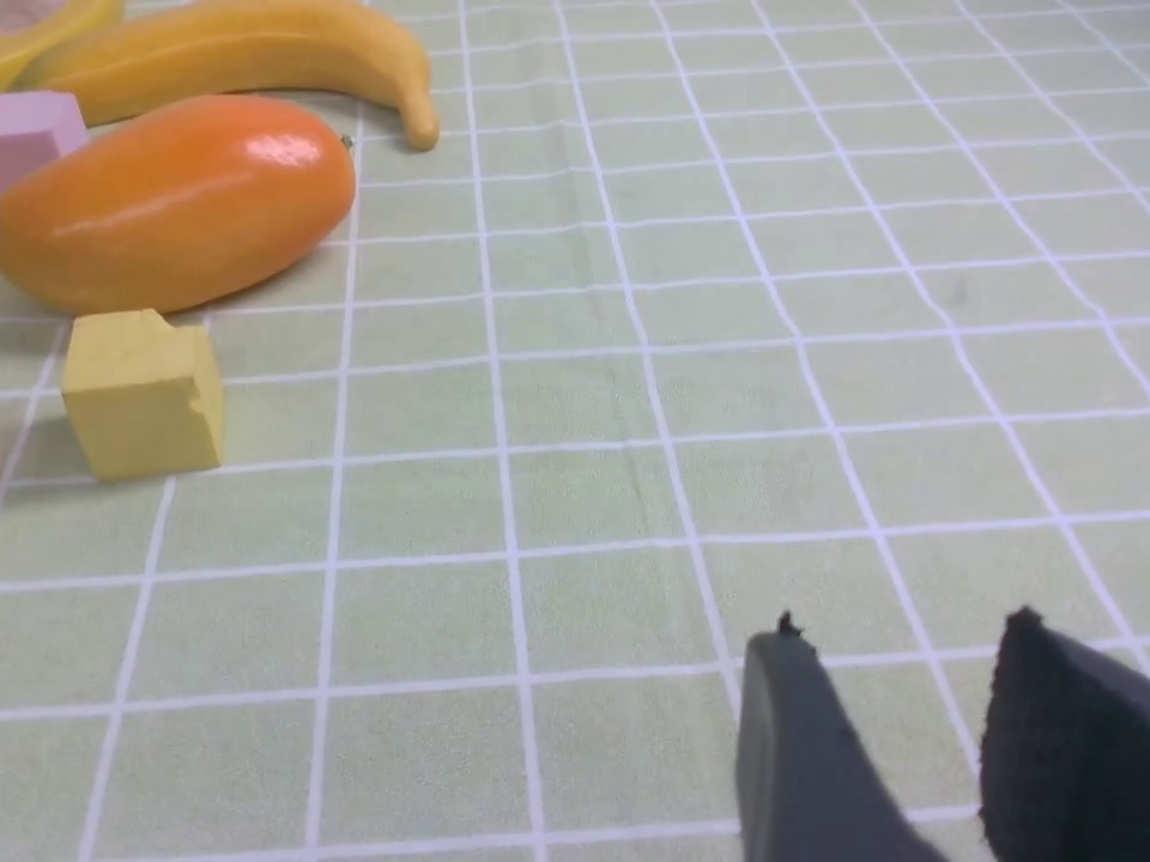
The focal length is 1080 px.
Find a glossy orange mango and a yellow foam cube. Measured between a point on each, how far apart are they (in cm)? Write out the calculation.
Glossy orange mango: at (198, 199), depth ~ 35.1 cm
Yellow foam cube: at (140, 366), depth ~ 29.9 cm
Gap in the image plane ~ 5.8 cm
Depth gap = 35.1 - 29.9 = 5.2 cm
Distance = sqrt(gap in the image plane**2 + depth gap**2) = sqrt(5.8**2 + 5.2**2) = 7.8 cm
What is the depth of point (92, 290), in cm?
35.3
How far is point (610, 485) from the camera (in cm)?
30.7
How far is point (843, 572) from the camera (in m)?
0.28
